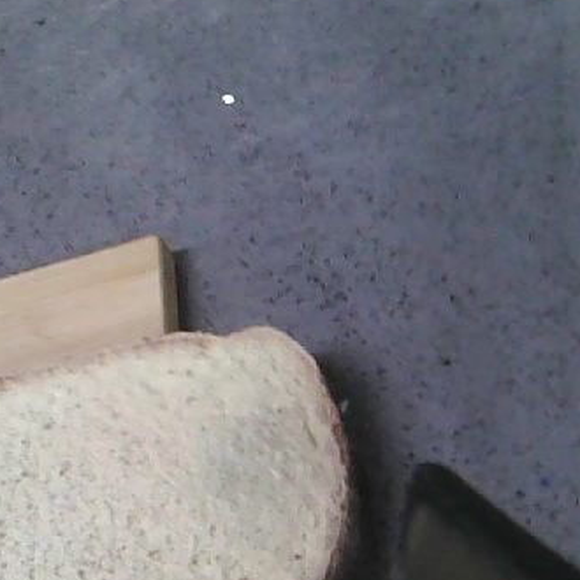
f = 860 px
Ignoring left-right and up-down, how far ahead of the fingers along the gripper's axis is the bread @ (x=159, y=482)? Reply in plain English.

The approach depth from the fingertips to the bread @ (x=159, y=482) is about 11.4 cm.

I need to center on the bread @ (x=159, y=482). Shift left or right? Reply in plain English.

Relative to the end effector, the bread @ (x=159, y=482) falls on the left.

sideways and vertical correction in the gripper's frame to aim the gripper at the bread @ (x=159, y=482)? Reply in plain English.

Aligning the claw with the bread @ (x=159, y=482) in the end effector's frame takes 1.1 cm left and 6.2 cm down.

